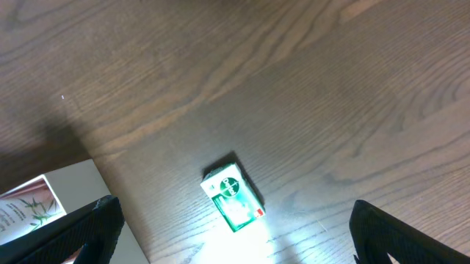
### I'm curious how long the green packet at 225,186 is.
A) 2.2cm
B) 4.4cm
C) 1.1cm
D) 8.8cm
D) 8.8cm

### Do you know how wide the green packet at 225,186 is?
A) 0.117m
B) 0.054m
B) 0.054m

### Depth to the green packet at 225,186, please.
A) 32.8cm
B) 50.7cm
A) 32.8cm

